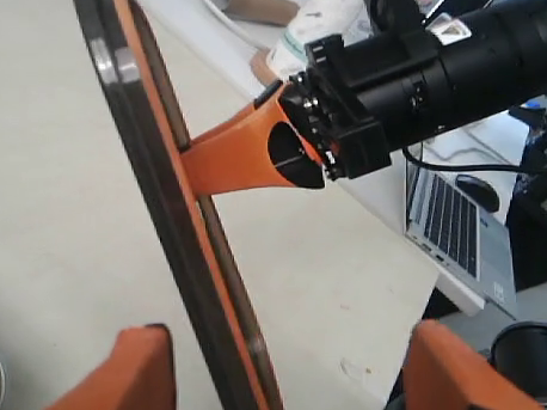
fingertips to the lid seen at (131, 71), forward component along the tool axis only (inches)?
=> 2.0 in.
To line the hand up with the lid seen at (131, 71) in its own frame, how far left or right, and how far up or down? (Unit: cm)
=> Left by 4.1 cm; up by 5.2 cm.
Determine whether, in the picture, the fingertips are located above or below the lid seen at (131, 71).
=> Below.
